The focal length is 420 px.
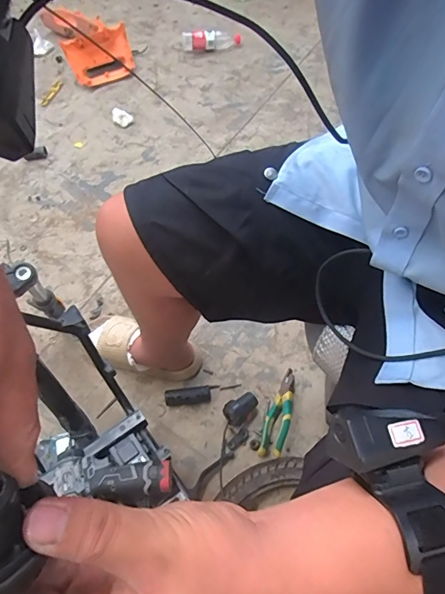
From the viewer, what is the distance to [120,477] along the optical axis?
71.8 cm

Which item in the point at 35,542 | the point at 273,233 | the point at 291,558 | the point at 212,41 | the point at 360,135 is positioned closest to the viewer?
the point at 35,542

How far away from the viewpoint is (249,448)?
2.815 ft

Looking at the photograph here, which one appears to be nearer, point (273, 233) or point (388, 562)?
point (388, 562)

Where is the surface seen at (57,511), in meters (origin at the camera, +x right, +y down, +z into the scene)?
(-0.069, 0.089, 0.175)

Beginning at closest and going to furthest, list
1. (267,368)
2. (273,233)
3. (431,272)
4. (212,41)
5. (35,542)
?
(35,542) < (431,272) < (273,233) < (267,368) < (212,41)

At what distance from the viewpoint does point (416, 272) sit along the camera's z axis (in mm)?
338

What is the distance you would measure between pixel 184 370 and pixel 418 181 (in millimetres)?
749

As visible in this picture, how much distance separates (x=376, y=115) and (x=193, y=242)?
10.11 inches

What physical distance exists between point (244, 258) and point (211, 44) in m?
1.405

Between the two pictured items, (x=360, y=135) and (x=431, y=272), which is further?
(x=431, y=272)

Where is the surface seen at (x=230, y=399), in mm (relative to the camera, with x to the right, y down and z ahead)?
(19, 224, 914)

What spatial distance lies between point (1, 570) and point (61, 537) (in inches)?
0.90

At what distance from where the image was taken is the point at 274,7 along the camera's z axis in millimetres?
1729

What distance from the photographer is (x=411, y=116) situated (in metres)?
0.260

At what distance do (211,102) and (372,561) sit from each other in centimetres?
146.9

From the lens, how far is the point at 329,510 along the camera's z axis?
236 millimetres

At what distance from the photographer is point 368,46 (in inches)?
9.43

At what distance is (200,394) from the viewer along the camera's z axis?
2.951 feet

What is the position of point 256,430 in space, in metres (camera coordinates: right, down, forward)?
(0.072, 0.279, 0.875)

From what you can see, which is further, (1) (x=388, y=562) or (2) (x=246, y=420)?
(2) (x=246, y=420)

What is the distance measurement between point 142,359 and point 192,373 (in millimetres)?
121

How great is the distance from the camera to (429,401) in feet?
1.129
